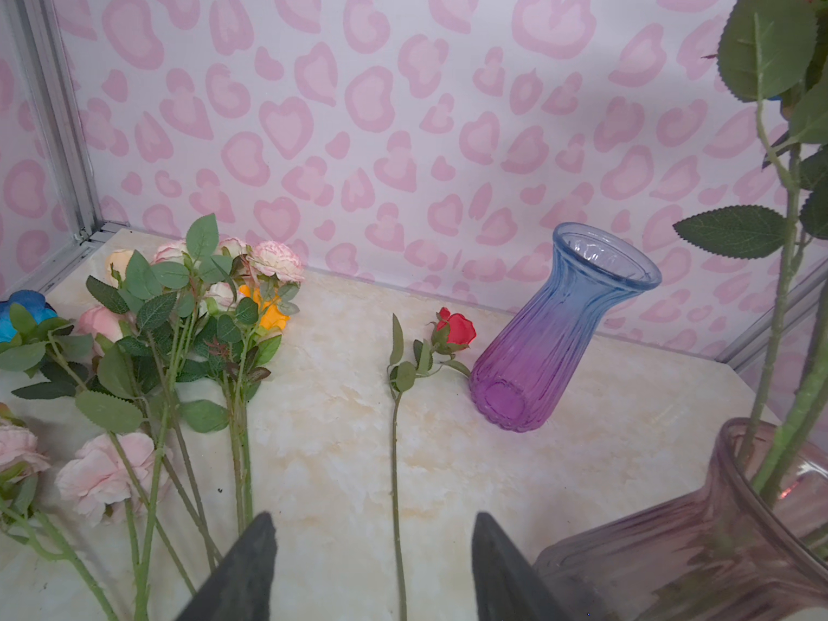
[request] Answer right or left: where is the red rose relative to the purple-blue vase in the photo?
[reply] left
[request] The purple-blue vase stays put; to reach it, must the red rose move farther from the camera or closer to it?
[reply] closer
